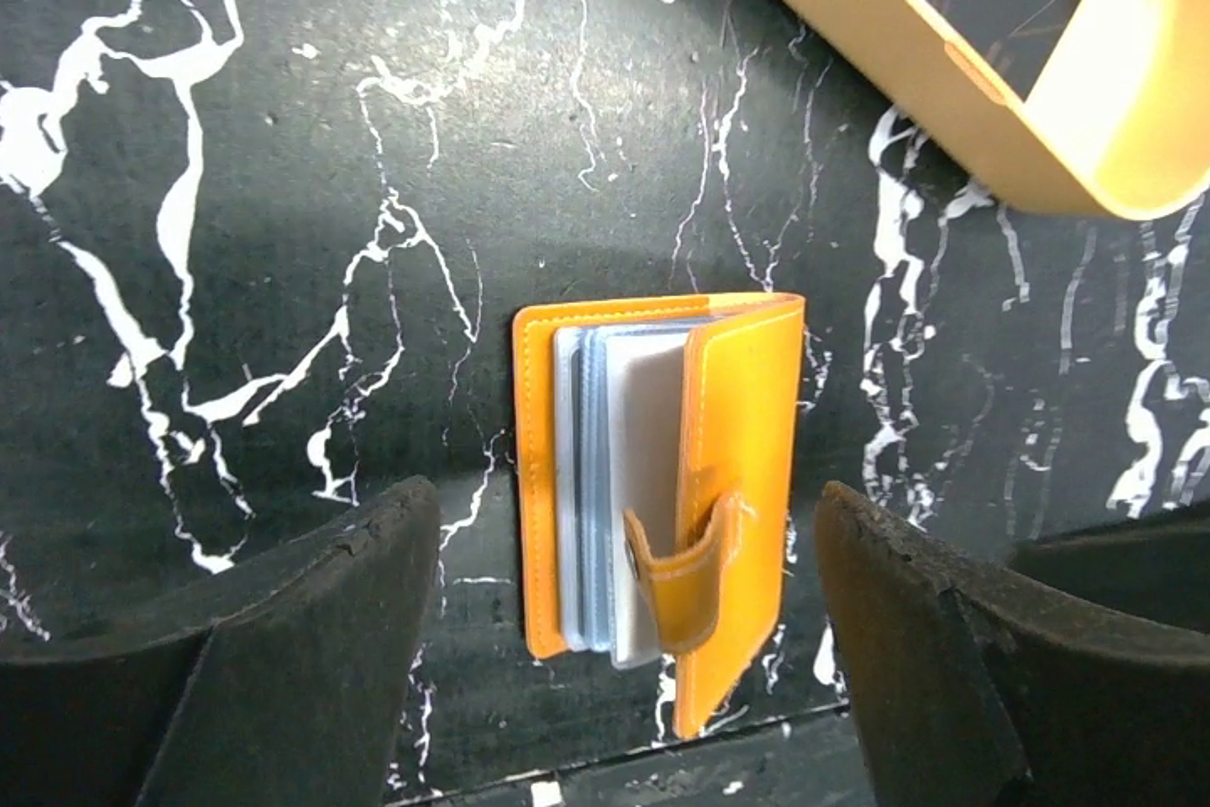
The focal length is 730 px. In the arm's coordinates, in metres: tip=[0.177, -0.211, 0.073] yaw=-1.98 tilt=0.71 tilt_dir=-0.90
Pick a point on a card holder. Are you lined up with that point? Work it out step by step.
Card holder: at (656, 377)
Going straight down, the gripper lands at: (551, 427)
Offset right in the picture ~ 0.021 m
Offset up in the picture ~ 0.017 m
Picture right, in the arm's axes = (cos(yaw), sin(yaw)) = (cos(-1.98), sin(-1.98)) = (-0.398, -0.917)
Picture up, in the arm's axes = (-sin(yaw), cos(yaw)) = (0.917, -0.398)
Move = offset right * picture right + offset up * picture up = 0.021 * (-0.398, -0.917) + 0.017 * (0.917, -0.398) = (0.007, -0.026) m
New position = tip + move = (0.177, -0.211) + (0.007, -0.026) = (0.184, -0.237) m
Length of the move = sqrt(0.007**2 + (-0.026)**2) = 0.027 m
Lined up (within 0.02 m)? 0.027 >= 0.02, so no
